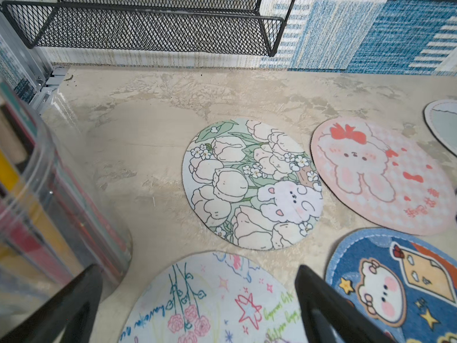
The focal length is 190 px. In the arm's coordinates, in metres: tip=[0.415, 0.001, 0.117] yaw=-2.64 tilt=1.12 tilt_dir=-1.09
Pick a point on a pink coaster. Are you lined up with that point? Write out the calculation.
Pink coaster: pixel (382, 175)
Going straight down, the gripper lands at: (197, 295)
Error right in the picture ≈ 0.240 m
Error up in the picture ≈ 0.124 m
Picture right, in the arm's axes = (cos(yaw), sin(yaw)) = (cos(-2.64), sin(-2.64)) = (-0.877, -0.481)
Picture up, in the arm's axes = (-sin(yaw), cos(yaw)) = (0.481, -0.877)
Move = error right * picture right + error up * picture up = 0.240 * (-0.877, -0.481) + 0.124 * (0.481, -0.877) = (-0.151, -0.224) m
New position = tip + move = (0.415, 0.001) + (-0.151, -0.224) = (0.264, -0.223) m
Length of the move = sqrt((-0.151)^2 + (-0.224)^2) = 0.270 m
Lined up (within 0.02 m)? 0.270 >= 0.02, so no
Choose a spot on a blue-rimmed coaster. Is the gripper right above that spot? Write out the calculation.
Blue-rimmed coaster: pixel (418, 294)
Going straight down, the gripper lands at: (197, 295)
Error right in the picture ≈ 0.208 m
Error up in the picture ≈ 0.001 m
Picture right, in the arm's axes = (cos(yaw), sin(yaw)) = (cos(-2.64), sin(-2.64)) = (-0.877, -0.481)
Picture up, in the arm's axes = (-sin(yaw), cos(yaw)) = (0.481, -0.877)
Move = error right * picture right + error up * picture up = 0.208 * (-0.877, -0.481) + 0.001 * (0.481, -0.877) = (-0.182, -0.101) m
New position = tip + move = (0.415, 0.001) + (-0.182, -0.101) = (0.233, -0.100) m
Length of the move = sqrt((-0.182)^2 + (-0.101)^2) = 0.208 m
Lined up (within 0.02 m)? 0.208 >= 0.02, so no
